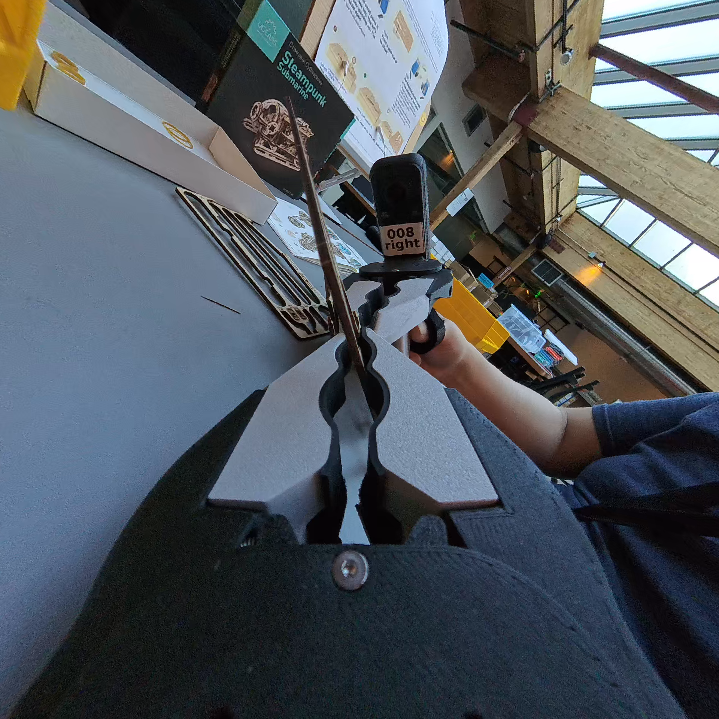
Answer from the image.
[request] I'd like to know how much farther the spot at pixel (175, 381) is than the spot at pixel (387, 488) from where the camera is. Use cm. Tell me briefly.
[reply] My estimate is 6.4 centimetres.
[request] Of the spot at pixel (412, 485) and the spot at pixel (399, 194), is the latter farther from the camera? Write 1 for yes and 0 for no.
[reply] 1
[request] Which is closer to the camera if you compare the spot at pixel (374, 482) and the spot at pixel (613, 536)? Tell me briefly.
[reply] Should be the spot at pixel (374, 482).
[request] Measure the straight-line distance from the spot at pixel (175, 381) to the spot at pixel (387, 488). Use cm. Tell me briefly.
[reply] ~11.0 centimetres
